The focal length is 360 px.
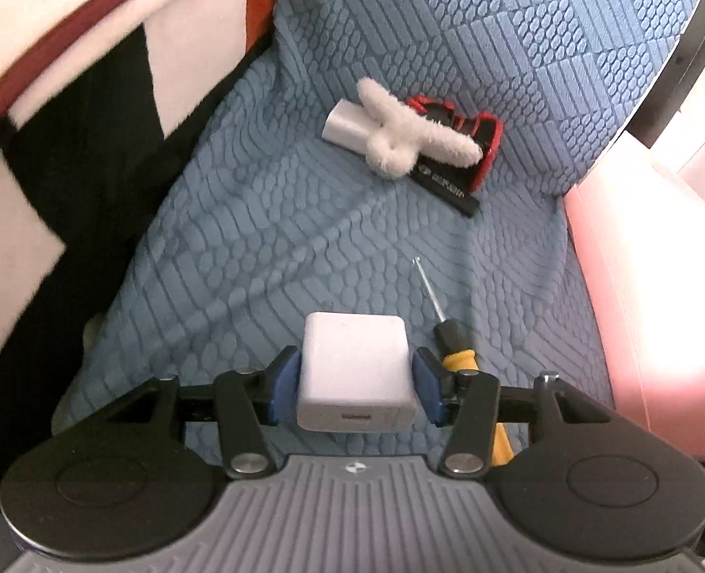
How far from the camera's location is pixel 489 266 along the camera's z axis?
0.27 meters

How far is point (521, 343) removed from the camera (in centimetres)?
23.6

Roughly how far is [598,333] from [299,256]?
266 mm

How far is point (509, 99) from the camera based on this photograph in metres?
0.29

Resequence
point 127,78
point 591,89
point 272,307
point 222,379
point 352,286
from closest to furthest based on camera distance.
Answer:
point 222,379 < point 127,78 < point 272,307 < point 352,286 < point 591,89

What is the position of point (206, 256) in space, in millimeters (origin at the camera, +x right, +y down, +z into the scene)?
(-84, -17, 200)

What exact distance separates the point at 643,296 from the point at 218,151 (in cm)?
34.6

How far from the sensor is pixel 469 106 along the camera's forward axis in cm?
30.1

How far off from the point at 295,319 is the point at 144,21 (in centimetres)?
17.6

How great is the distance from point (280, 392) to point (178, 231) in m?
0.14

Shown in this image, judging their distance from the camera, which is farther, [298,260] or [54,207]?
[298,260]

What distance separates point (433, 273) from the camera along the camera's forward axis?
246 millimetres

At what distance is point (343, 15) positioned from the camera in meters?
0.24

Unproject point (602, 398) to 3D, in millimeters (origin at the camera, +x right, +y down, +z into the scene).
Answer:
(201, 93, 237)

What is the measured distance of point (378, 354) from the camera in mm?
142

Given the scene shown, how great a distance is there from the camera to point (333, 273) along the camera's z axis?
0.726 ft

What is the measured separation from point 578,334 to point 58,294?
1.156 feet

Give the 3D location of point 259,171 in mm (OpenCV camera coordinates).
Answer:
(-66, -80, 244)

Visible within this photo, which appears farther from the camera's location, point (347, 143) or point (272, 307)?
point (347, 143)

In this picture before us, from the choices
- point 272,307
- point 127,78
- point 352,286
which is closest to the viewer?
point 127,78

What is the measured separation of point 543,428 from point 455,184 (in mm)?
257

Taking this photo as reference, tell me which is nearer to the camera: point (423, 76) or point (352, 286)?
point (352, 286)

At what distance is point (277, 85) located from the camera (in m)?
0.27
